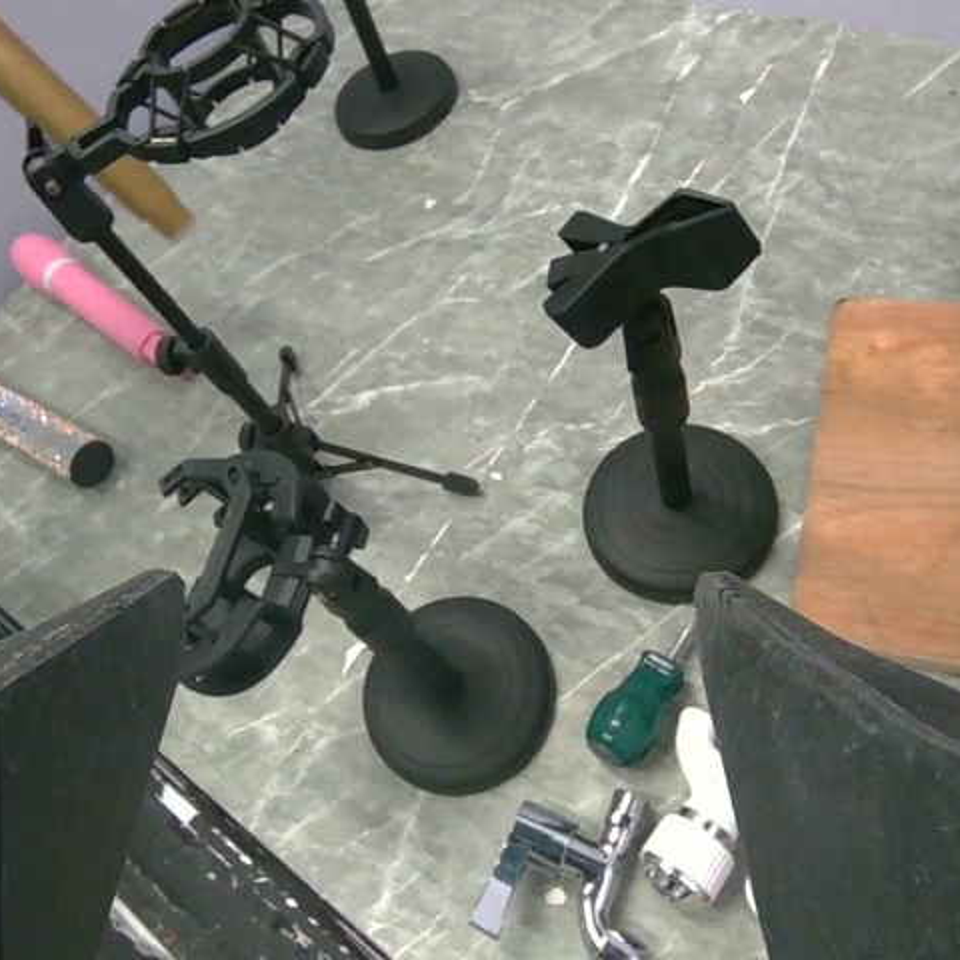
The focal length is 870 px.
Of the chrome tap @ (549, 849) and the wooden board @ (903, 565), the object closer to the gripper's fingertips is the chrome tap.
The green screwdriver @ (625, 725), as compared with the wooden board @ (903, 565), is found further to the left in the image.
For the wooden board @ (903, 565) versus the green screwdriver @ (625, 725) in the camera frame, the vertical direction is up.
